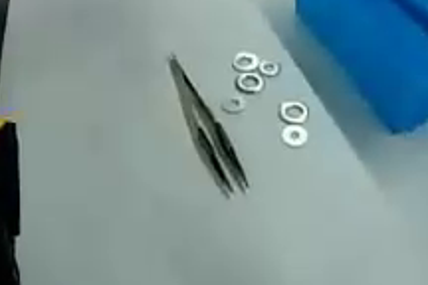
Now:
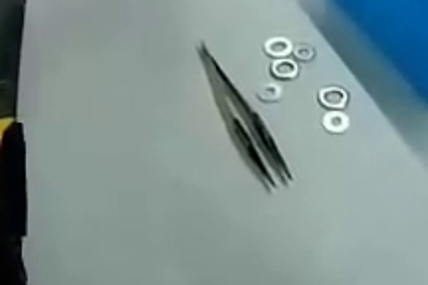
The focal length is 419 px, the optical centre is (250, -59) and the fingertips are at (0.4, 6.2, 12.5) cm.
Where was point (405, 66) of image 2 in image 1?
[365, 86]
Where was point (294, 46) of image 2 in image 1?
[260, 61]
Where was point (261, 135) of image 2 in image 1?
[223, 145]
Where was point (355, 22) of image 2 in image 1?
[321, 42]
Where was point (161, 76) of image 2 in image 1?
[133, 87]
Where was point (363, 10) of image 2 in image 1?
[330, 31]
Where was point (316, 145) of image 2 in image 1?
[274, 157]
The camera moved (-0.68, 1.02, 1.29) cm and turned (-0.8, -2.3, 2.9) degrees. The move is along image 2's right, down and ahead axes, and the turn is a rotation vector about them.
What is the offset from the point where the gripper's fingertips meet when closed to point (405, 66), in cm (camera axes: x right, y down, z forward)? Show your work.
Match in image 1: (365, 86)
Lens distortion: too large to triangulate
Estimated depth ≈ 25.3 cm
Right of the camera ≈ 10.1 cm
Down from the camera ≈ 8.2 cm
Offset = (right, down, depth) - fingertips = (10.1, 8.2, 25.3) - (0.4, 6.2, 12.5) = (9.7, 2.0, 12.8) cm
Would closing now pinch that exact spot? no
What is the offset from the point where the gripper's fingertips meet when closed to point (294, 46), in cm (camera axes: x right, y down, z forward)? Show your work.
Match in image 1: (260, 61)
Lens distortion: small
With the camera's turn undone = (260, 61) rotated by (0.8, 2.3, -2.9) degrees = (283, 54)
Shift in x = 283 - 294 = -11 px
Pixels from centre = 283 - 250 = 33 px
Depth = (focal length × move right - pixels from centre × move ahead) / shift = (419 × (-0.68) - 33 × 1.29) / (-11) = (-284.92 - 42.57) / (-11) = -327.49 / (-11) = 29.8 cm
Right of the camera ≈ 3.2 cm
Down from the camera ≈ 7.7 cm
Offset = (right, down, depth) - fingertips = (3.2, 7.7, 29.8) - (0.4, 6.2, 12.5) = (2.8, 1.5, 17.3) cm
Would closing now pinch that exact spot? no
